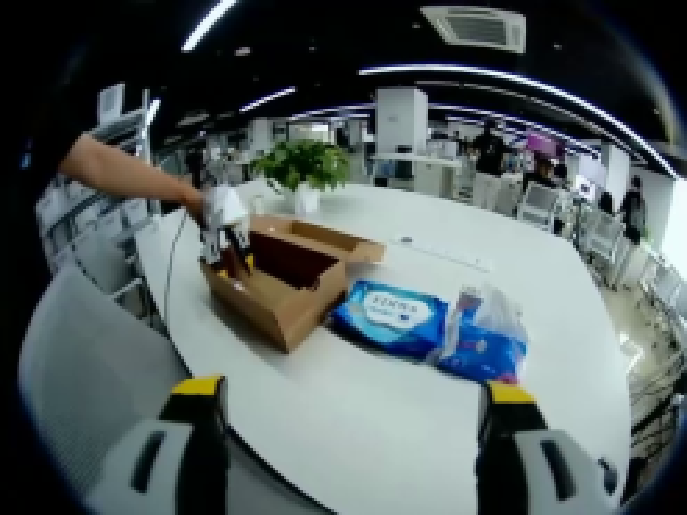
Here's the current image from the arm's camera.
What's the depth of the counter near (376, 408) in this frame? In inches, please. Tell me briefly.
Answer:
Around 9.9 in.
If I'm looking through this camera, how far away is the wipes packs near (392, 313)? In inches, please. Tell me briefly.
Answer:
Depth: 13.6 in.
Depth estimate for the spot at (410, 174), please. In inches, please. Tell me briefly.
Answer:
It's about 177.4 in away.
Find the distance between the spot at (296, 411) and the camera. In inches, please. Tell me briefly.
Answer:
The camera is 9.7 in from the spot at (296, 411).
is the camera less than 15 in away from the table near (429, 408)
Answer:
yes
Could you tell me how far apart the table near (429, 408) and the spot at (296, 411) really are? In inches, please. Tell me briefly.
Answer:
I get 6.8 in.
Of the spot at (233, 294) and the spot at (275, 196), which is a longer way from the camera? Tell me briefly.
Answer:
The spot at (275, 196) lies farther out.
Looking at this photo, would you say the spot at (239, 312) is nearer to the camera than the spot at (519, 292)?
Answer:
yes
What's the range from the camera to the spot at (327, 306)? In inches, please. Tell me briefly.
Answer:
Depth: 14.8 in.
